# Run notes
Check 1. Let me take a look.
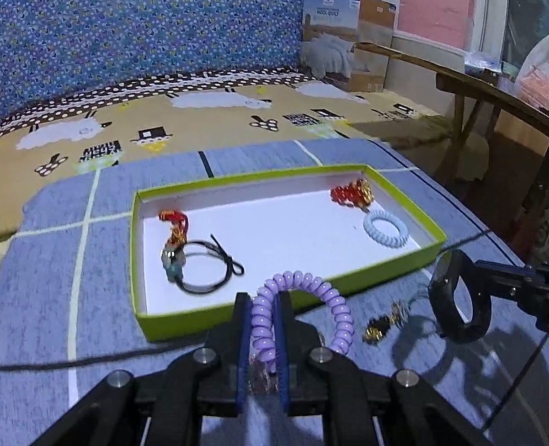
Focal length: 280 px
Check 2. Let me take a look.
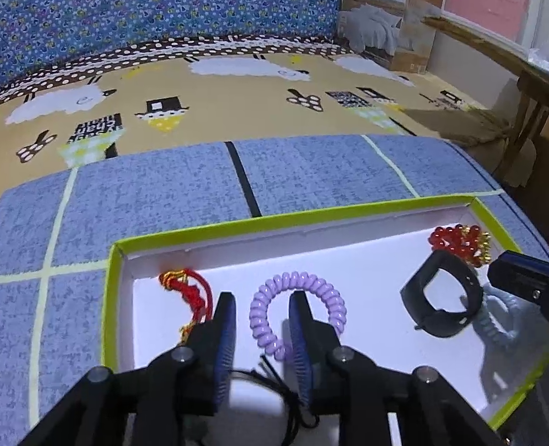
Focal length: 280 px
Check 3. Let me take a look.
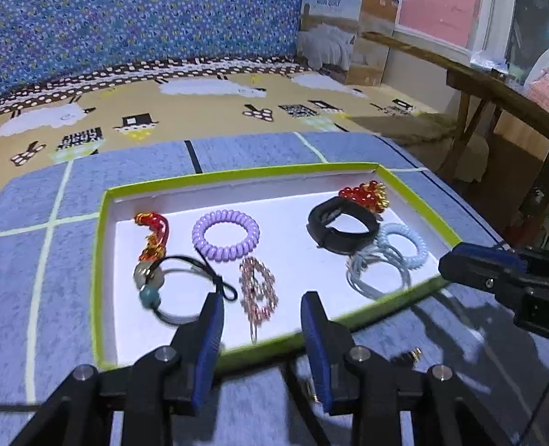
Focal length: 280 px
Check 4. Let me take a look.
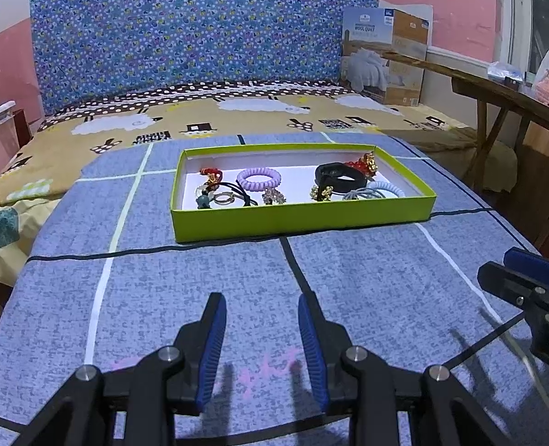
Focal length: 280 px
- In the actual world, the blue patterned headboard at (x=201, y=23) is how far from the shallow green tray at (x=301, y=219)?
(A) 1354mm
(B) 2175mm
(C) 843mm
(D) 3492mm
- (A)
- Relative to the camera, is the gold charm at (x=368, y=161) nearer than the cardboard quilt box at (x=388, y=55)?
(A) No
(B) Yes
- (B)
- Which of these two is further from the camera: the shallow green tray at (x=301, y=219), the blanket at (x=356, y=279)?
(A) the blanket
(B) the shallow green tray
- (B)
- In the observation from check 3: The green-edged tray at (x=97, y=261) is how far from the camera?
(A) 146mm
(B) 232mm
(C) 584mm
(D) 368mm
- (A)
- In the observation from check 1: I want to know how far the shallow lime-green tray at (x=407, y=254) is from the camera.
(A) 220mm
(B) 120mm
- (A)
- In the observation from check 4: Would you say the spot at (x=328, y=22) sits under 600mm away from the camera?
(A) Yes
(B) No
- (B)
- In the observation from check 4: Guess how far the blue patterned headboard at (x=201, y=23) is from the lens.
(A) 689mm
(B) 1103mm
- (B)
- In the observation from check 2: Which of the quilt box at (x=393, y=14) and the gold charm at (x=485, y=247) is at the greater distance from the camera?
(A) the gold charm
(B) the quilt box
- (B)
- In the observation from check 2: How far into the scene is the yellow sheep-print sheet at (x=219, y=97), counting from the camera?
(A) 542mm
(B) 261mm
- (A)
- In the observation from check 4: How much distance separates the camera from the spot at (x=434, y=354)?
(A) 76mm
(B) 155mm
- (B)
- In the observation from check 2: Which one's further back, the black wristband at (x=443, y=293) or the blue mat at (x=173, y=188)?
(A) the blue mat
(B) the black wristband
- (A)
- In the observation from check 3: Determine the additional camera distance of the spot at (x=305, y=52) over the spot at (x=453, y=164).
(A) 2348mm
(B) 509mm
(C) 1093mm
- (B)
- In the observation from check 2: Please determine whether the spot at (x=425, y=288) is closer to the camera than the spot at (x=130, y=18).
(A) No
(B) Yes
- (B)
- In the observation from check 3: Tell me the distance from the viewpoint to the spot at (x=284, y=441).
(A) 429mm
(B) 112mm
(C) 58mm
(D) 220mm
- (B)
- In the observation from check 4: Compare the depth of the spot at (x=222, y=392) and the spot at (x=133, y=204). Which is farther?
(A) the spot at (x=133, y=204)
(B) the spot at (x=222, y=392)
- (A)
